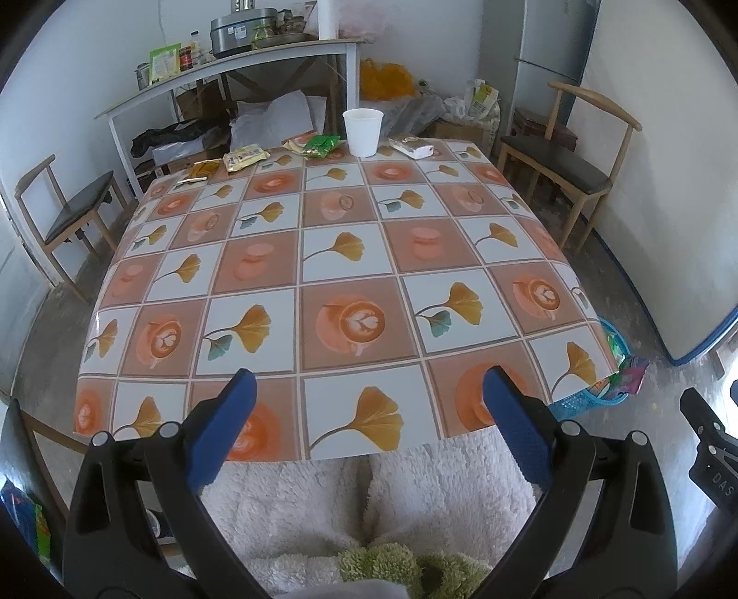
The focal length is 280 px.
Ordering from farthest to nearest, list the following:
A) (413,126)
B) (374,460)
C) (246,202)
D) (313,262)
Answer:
(413,126) → (246,202) → (313,262) → (374,460)

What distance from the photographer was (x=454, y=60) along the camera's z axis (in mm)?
1548

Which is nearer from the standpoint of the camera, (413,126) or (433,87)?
(413,126)

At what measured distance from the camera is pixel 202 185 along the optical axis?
45.1 cm

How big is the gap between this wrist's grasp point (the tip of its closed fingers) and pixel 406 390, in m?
0.092

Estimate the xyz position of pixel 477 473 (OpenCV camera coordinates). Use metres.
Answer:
(0.085, 0.143, 0.181)

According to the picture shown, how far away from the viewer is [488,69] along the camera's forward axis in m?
1.429

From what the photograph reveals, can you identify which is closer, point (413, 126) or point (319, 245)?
point (319, 245)

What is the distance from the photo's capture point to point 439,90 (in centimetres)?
175.0

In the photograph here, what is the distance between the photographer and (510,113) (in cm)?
134.4

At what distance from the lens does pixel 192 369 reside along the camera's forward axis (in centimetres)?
21.1

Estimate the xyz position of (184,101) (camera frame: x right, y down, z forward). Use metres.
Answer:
(-1.189, -1.230, 1.200)

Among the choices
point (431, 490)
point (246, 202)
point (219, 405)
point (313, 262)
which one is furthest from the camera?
point (246, 202)

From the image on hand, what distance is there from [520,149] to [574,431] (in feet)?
3.412

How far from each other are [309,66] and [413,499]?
203.5 centimetres

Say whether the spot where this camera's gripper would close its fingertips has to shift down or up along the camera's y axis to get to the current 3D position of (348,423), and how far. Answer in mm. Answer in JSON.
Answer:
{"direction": "down", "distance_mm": 59}

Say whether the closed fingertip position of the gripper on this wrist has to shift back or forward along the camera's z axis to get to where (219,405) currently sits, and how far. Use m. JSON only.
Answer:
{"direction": "back", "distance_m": 0.051}

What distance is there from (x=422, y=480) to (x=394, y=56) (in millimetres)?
2330

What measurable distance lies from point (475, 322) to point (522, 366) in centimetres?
6.0

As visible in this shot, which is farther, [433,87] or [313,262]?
[433,87]

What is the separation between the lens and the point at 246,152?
489mm

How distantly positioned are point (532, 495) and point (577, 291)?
243mm

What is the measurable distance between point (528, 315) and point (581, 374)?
0.084 m

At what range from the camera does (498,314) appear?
0.257 meters

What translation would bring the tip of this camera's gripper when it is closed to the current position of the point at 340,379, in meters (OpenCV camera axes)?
(-0.023, 0.032, 0.083)

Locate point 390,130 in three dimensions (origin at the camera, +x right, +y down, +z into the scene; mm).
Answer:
(108, -879, 1346)

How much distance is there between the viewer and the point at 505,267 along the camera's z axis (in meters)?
0.301
